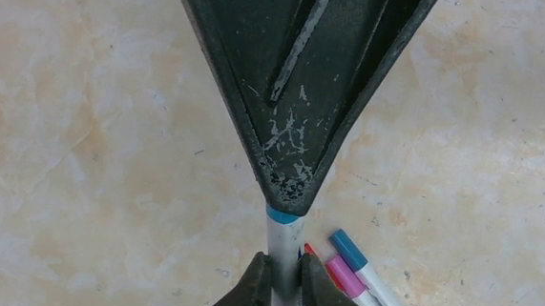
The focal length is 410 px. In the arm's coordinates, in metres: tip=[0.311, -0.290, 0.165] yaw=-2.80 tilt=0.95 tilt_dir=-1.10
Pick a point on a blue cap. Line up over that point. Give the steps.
Blue cap: at (345, 245)
Going straight down, the gripper lands at: (288, 265)
Offset right in the image ≈ 0.014 m
Offset up in the image ≈ 0.007 m
Image right, in the arm's axes = (cos(yaw), sin(yaw)) = (cos(-2.80), sin(-2.80)) = (-0.942, -0.335)
Image up, in the arm's axes = (-sin(yaw), cos(yaw)) = (0.335, -0.942)
Move = offset right × image right + offset up × image up = 0.014 × (-0.942, -0.335) + 0.007 × (0.335, -0.942) = (-0.011, -0.011) m
Target = tip + move = (0.311, -0.290) + (-0.011, -0.011) = (0.300, -0.301) m
Distance to move = √((-0.011)² + (-0.011)²) = 0.016 m
Already lined up (within 0.02 m)? 0.016 < 0.02, so yes
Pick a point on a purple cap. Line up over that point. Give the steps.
Purple cap: at (347, 278)
Going straight down, the gripper lands at: (288, 265)
Offset right in the image ≈ 0.016 m
Offset up in the image ≈ -0.016 m
Image right, in the arm's axes = (cos(yaw), sin(yaw)) = (cos(-2.80), sin(-2.80)) = (-0.942, -0.335)
Image up, in the arm's axes = (-sin(yaw), cos(yaw)) = (0.335, -0.942)
Move = offset right × image right + offset up × image up = 0.016 × (-0.942, -0.335) + (-0.016) × (0.335, -0.942) = (-0.020, 0.010) m
Target = tip + move = (0.311, -0.290) + (-0.020, 0.010) = (0.291, -0.280) m
Distance to move = √((-0.020)² + 0.010²) = 0.022 m
Already lined up (within 0.02 m)? 0.022 ≥ 0.02, so no
